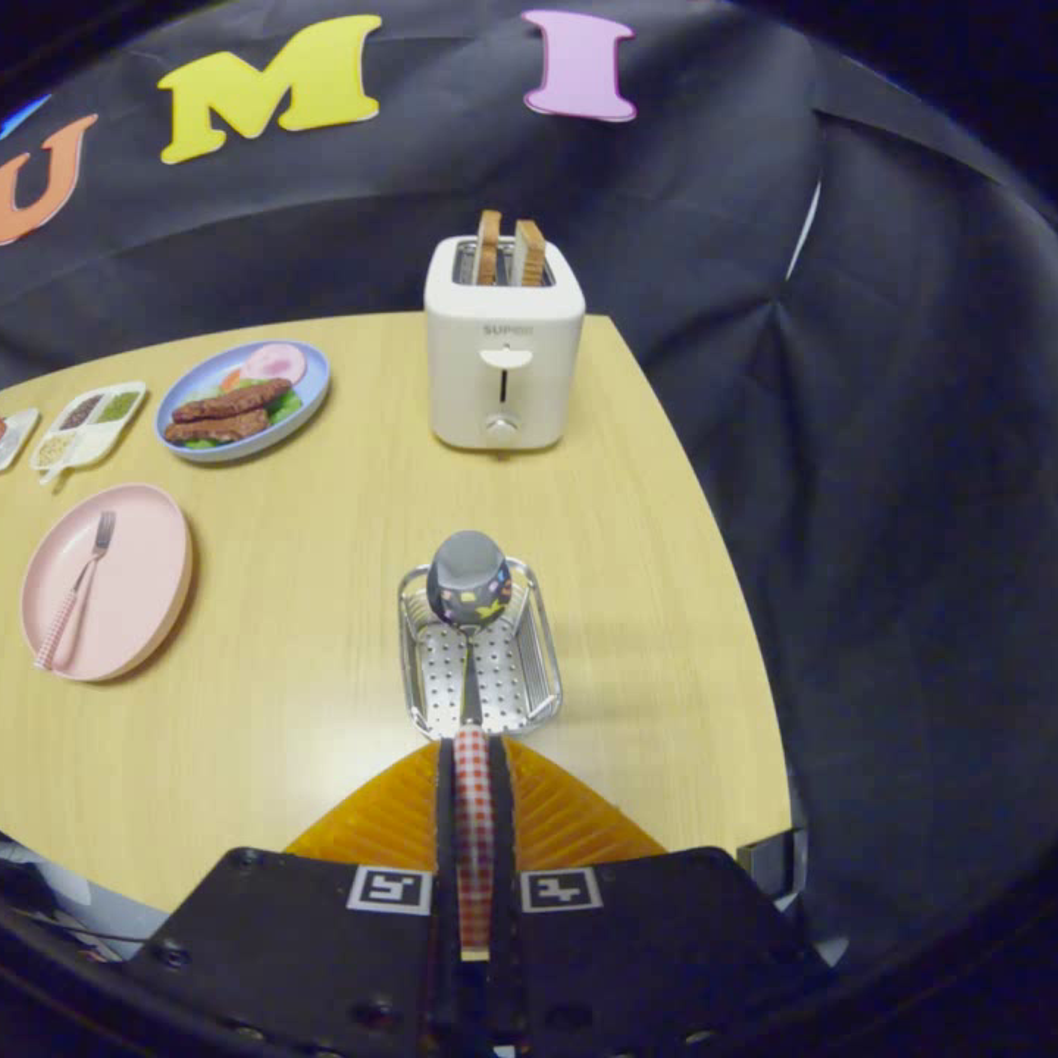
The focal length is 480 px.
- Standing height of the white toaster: 178 mm
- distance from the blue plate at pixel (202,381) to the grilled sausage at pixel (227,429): 162 mm
